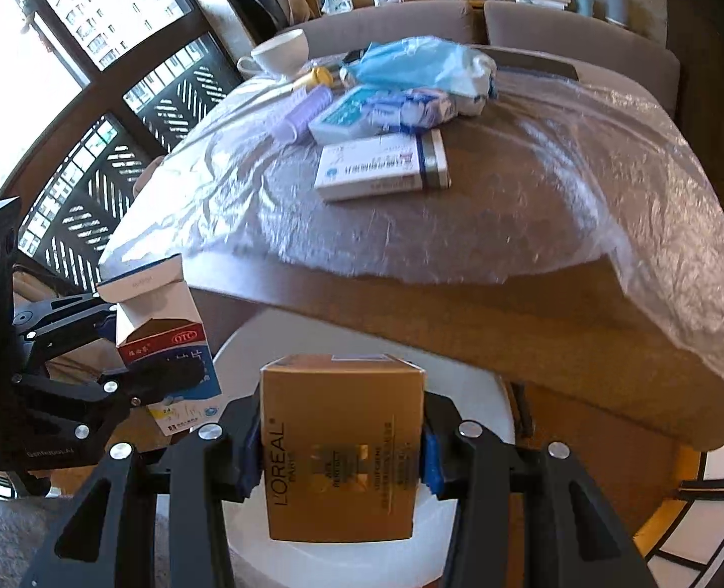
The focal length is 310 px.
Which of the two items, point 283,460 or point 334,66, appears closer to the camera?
point 283,460

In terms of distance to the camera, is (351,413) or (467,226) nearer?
(351,413)

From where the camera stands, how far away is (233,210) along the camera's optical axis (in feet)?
0.816

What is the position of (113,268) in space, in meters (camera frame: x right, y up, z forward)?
(-0.296, 0.033, 0.283)

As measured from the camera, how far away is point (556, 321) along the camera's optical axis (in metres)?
0.140

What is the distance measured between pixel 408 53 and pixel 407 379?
10.81 inches

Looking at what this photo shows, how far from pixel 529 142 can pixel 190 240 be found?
301 millimetres

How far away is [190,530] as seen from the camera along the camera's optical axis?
0.129 ft

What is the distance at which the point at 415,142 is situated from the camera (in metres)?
0.207

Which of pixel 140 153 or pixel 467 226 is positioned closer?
pixel 467 226

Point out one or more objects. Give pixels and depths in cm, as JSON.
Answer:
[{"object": "gold carton", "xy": [341, 453], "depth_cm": 7.8}]

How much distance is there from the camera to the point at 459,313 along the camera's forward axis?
0.157m

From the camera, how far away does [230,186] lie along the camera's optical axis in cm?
26.9

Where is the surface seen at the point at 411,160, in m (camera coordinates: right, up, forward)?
(0.035, 0.092, 0.198)

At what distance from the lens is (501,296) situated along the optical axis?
0.506ft

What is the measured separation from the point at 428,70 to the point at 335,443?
0.278 m

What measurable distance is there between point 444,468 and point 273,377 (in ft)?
0.169

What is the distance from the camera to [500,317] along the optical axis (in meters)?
0.150
